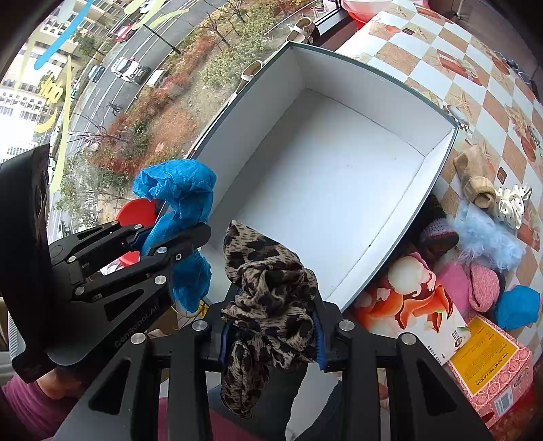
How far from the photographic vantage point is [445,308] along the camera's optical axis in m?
0.148

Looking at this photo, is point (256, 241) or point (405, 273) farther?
point (405, 273)

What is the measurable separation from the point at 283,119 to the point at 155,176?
20.4cm

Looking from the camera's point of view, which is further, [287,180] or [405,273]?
[287,180]

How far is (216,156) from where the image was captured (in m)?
0.222

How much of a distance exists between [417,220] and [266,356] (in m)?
0.193

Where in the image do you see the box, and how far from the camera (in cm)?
(339, 163), 24.4 cm

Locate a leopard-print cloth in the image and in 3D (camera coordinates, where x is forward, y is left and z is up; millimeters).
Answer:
(267, 271), at (73, 2, -14)

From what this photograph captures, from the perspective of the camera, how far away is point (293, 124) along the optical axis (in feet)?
0.860

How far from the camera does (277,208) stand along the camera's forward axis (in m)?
0.269

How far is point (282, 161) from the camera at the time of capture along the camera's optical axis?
0.876ft

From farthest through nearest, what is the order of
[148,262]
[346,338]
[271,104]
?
1. [271,104]
2. [148,262]
3. [346,338]

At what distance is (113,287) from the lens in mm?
87

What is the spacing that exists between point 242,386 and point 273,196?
231mm

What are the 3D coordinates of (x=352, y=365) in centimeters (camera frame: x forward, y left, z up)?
(5.4, -2.5, -4.3)

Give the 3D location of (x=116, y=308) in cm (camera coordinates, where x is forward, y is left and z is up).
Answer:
(7.9, 8.0, -3.9)

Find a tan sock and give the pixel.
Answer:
(475, 176)

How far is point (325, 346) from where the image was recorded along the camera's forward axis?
6.7 cm

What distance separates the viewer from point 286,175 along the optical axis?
26.5cm

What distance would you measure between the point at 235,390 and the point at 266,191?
0.238 meters
